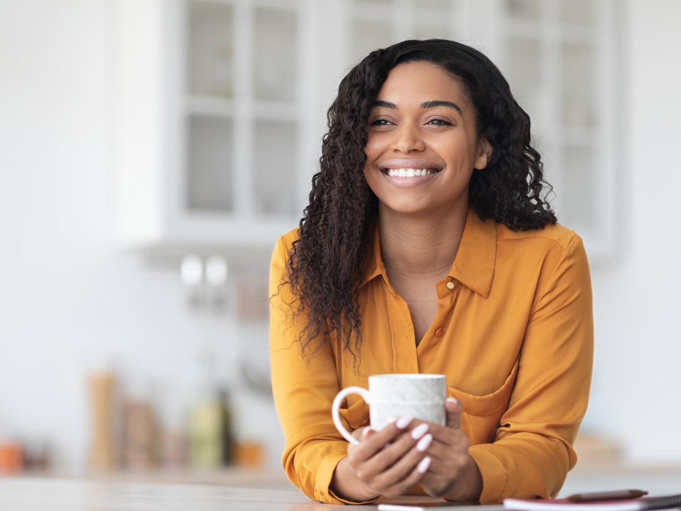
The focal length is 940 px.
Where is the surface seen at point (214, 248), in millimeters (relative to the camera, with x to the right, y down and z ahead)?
(-425, -23, 3181)

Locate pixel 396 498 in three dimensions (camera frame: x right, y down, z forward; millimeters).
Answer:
(80, 346, 1334)

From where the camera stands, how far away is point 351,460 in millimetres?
1140

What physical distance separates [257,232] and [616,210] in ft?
4.88

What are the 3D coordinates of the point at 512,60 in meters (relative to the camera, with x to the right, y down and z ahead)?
(0.66, -0.75, 3.59)

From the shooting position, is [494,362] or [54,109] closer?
[494,362]

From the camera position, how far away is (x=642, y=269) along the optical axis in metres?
3.67

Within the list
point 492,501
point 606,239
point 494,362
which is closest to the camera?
point 492,501

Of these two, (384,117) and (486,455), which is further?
(384,117)

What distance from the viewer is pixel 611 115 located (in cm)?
371

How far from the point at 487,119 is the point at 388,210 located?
0.77ft

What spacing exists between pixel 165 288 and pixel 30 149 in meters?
0.66

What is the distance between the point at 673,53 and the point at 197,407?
7.30ft

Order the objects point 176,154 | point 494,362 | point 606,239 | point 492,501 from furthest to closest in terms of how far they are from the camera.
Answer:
point 606,239 > point 176,154 > point 494,362 > point 492,501

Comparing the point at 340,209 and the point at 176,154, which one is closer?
the point at 340,209

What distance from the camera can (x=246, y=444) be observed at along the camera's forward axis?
3310mm

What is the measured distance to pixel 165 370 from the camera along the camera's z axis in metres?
3.37

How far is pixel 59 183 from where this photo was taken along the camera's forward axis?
327cm

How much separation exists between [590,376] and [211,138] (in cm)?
191

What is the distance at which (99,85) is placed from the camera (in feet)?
11.0

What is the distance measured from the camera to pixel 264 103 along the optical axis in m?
3.20

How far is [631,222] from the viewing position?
3.73 meters

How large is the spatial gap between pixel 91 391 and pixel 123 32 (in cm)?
125
